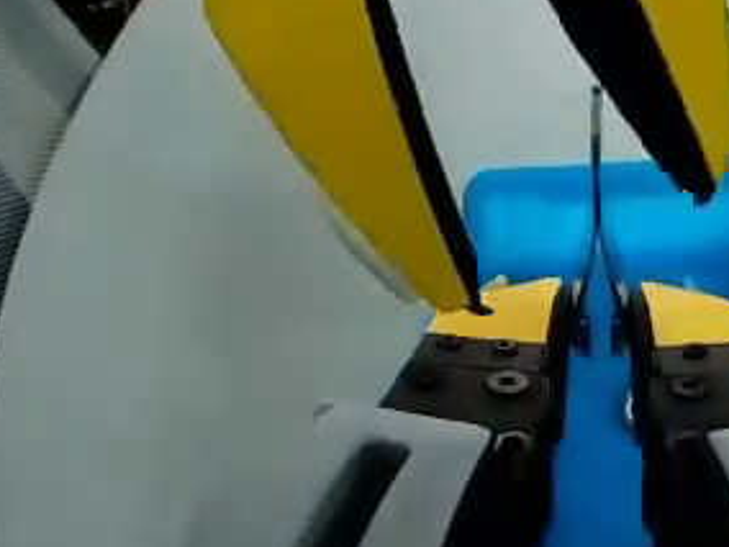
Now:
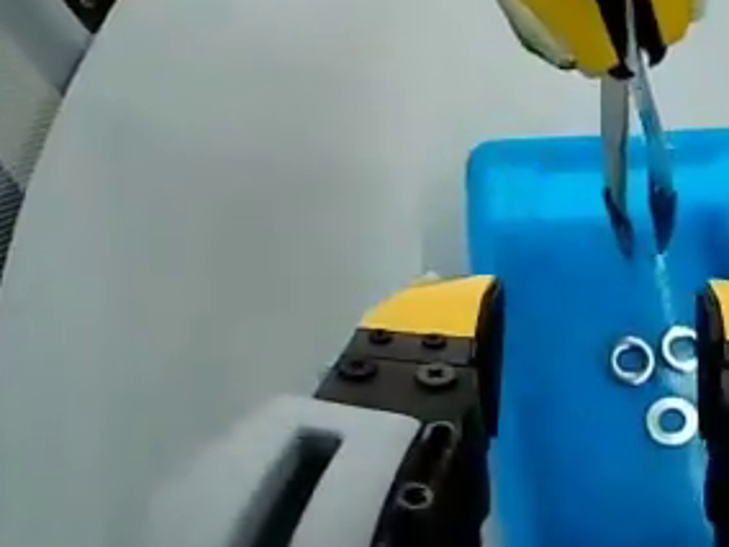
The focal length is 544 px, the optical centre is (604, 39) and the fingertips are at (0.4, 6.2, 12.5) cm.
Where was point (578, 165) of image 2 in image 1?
[584, 193]
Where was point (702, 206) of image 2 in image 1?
out of view
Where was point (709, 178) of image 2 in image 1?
out of view
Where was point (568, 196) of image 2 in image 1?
[577, 225]
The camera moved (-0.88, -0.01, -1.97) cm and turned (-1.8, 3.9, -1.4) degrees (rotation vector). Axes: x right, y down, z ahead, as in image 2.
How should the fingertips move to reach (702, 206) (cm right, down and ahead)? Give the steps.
Match in image 1: out of view, so can't triangulate
Estimated depth ≈ 23.2 cm
Right of the camera ≈ 4.4 cm
Down from the camera ≈ 7.5 cm
From the fingertips = (right, down, depth) − fingertips = (4.4, 7.5, 23.2) − (0.4, 6.2, 12.5) = (4.0, 1.3, 10.7) cm
Would the fingertips close on that exact spot? no
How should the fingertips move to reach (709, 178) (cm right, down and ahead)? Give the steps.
Match in image 1: out of view, so can't triangulate
Estimated depth ≈ 22.3 cm
Right of the camera ≈ 4.5 cm
Down from the camera ≈ 5.9 cm
From the fingertips = (right, down, depth) − fingertips = (4.5, 5.9, 22.3) − (0.4, 6.2, 12.5) = (4.1, -0.3, 9.8) cm
Would the fingertips close on that exact spot? no
